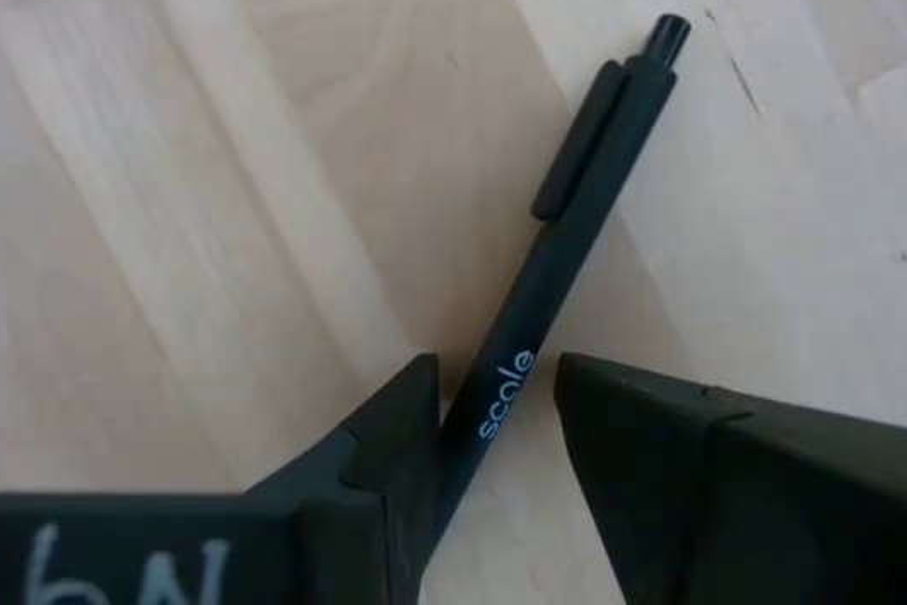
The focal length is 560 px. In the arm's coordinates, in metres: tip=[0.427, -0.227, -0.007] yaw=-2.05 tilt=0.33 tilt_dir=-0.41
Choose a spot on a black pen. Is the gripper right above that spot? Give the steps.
Black pen: pixel (555, 270)
Where the gripper would land: (499, 390)
Error right in the picture: about 0.009 m
Error up in the picture: about 0.024 m
Picture right, in the arm's axes = (cos(yaw), sin(yaw)) = (cos(-2.05), sin(-2.05)) = (-0.461, -0.887)
Picture up, in the arm's axes = (-sin(yaw), cos(yaw)) = (0.887, -0.461)
Move = error right * picture right + error up * picture up = 0.009 * (-0.461, -0.887) + 0.024 * (0.887, -0.461) = (0.017, -0.019) m
New position = tip + move = (0.427, -0.227) + (0.017, -0.019) = (0.444, -0.246) m
Distance to move = sqrt(0.017^2 + (-0.019)^2) = 0.025 m
Lined up (within 0.02 m)? 0.025 >= 0.02, so no
